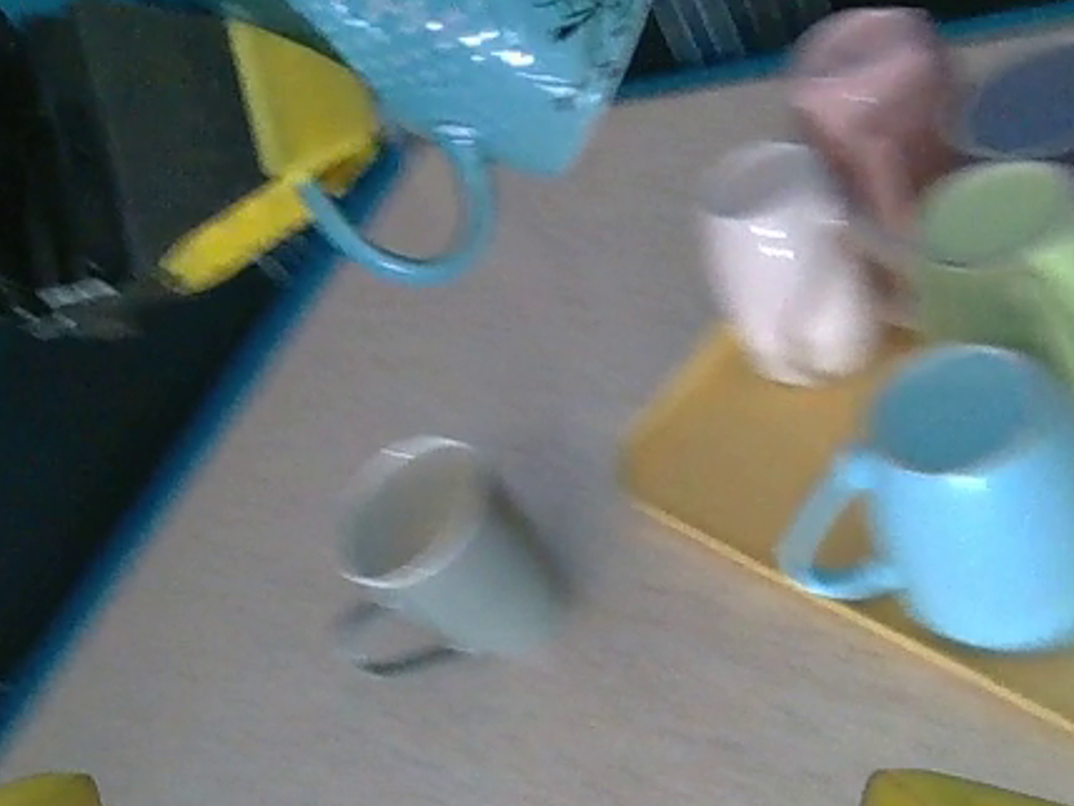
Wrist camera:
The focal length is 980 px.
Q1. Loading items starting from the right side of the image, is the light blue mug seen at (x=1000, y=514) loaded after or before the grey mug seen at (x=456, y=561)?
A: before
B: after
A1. A

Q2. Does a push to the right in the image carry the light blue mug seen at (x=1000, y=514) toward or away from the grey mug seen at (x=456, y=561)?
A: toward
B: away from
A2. B

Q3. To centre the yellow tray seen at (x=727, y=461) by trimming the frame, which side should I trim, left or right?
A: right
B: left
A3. B

